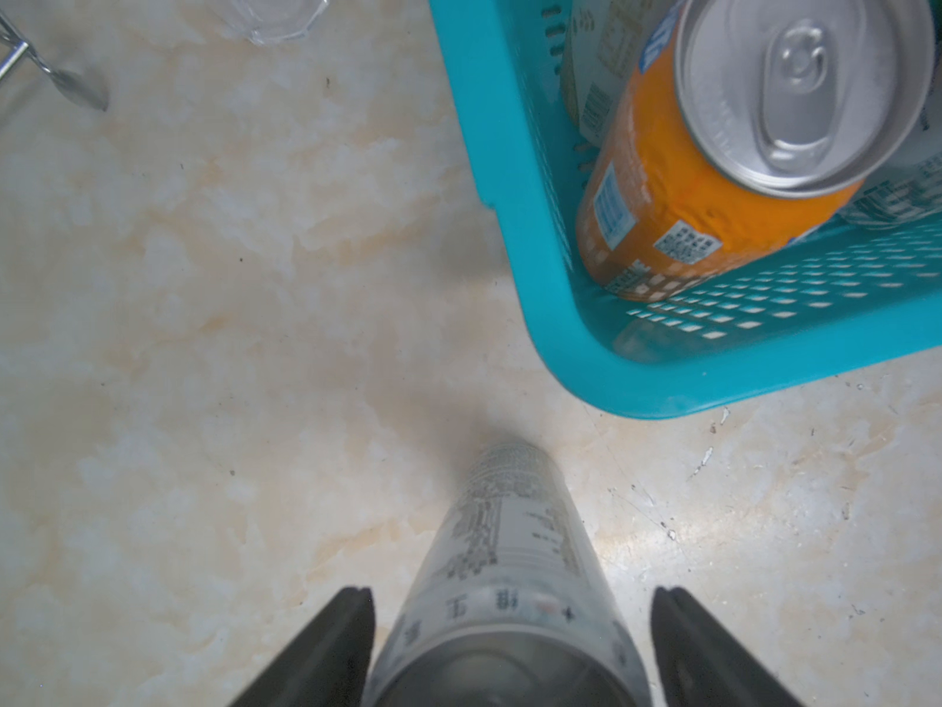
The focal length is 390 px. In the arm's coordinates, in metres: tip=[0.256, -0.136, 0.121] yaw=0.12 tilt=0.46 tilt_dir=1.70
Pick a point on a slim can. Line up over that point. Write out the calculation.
Slim can: at (508, 629)
Spot straight below the gripper: (499, 594)
Offset right in the picture ≈ 0.002 m
Offset up in the picture ≈ 0.010 m (measured in the arm's xy plane; from this camera angle, the point appears below the landing spot)
Picture right, in the arm's axes = (cos(yaw), sin(yaw)) = (cos(0.12), sin(0.12)) = (0.993, 0.120)
Picture up, in the arm's axes = (-sin(yaw), cos(yaw)) = (-0.120, 0.993)
Move = offset right × picture right + offset up × picture up = 0.002 × (0.993, 0.120) + 0.010 × (-0.120, 0.993) = (0.001, 0.010) m
Target = tip + move = (0.256, -0.136) + (0.001, 0.010) = (0.257, -0.126) m
Distance to move = √(0.001² + 0.010²) = 0.010 m
Lined up before the move (within 0.02 m)? 0.010 < 0.02, so yes
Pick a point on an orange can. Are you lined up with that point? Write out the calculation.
Orange can: at (775, 94)
Spot straight below the gripper: (499, 594)
Offset right in the picture ≈ 0.059 m
Offset up in the picture ≈ 0.105 m
Picture right, in the arm's axes = (cos(yaw), sin(yaw)) = (cos(0.12), sin(0.12)) = (0.993, 0.120)
Picture up, in the arm's axes = (-sin(yaw), cos(yaw)) = (-0.120, 0.993)
Move = offset right × picture right + offset up × picture up = 0.059 × (0.993, 0.120) + 0.105 × (-0.120, 0.993) = (0.046, 0.111) m
Target = tip + move = (0.256, -0.136) + (0.046, 0.111) = (0.302, -0.025) m
Distance to move = √(0.046² + 0.111²) = 0.120 m
Lined up (within 0.02 m)? 0.120 ≥ 0.02, so no
